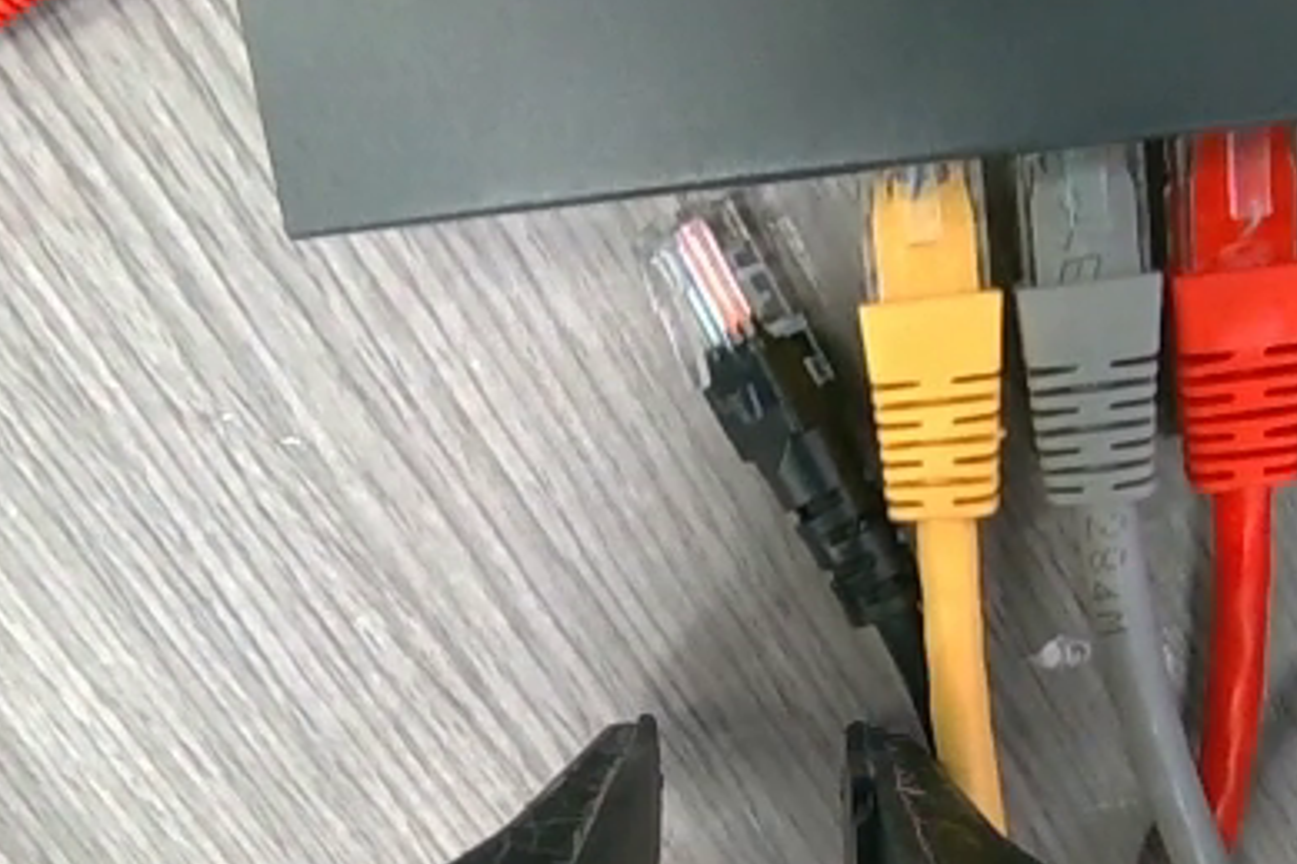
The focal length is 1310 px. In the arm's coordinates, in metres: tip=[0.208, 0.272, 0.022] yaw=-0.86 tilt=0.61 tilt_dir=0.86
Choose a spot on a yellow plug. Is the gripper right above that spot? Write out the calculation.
Yellow plug: at (935, 348)
Spot straight below the gripper: (764, 733)
Error right in the image: about 0.018 m
Error up in the image: about 0.048 m
Image right, in the arm's axes = (cos(yaw), sin(yaw)) = (cos(-0.86), sin(-0.86)) = (0.652, -0.758)
Image up, in the arm's axes = (-sin(yaw), cos(yaw)) = (0.758, 0.652)
Move = error right * image right + error up * image up = 0.018 * (0.652, -0.758) + 0.048 * (0.758, 0.652) = (0.048, 0.018) m
New position = tip + move = (0.208, 0.272) + (0.048, 0.018) = (0.256, 0.290) m
Length of the move = sqrt(0.048^2 + 0.018^2) = 0.051 m
Lined up (within 0.02 m)? 0.051 >= 0.02, so no
